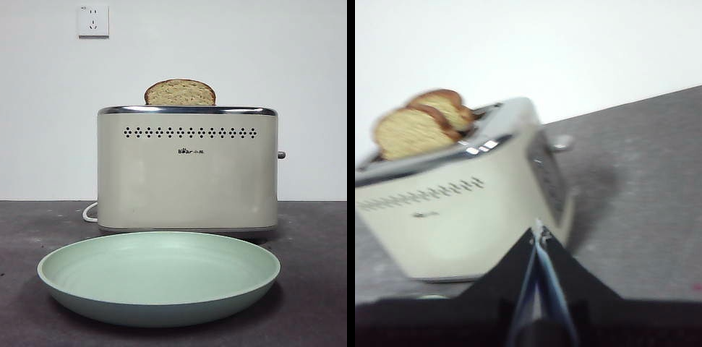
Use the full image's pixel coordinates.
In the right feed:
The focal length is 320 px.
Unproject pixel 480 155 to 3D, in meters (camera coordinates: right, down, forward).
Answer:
(-0.046, -0.018, 0.313)

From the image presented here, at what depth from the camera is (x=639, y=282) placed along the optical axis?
1.084 ft

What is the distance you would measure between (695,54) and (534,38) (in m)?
0.33

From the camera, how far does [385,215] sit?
1.254ft

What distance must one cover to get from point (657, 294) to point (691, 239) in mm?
80

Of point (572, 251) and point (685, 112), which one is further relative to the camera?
point (685, 112)

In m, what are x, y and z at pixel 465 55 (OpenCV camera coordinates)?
(-0.145, -0.272, 0.757)

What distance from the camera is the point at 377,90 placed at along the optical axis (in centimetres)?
85.4

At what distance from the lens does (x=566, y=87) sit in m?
0.75

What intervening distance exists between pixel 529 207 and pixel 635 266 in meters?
0.13

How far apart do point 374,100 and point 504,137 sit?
0.69 meters

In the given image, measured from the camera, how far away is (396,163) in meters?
0.36

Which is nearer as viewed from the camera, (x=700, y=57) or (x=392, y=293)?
(x=392, y=293)

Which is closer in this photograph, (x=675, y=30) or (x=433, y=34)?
(x=675, y=30)

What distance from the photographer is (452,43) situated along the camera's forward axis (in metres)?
0.75

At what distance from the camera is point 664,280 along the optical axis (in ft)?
1.05

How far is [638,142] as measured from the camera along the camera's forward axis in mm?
576
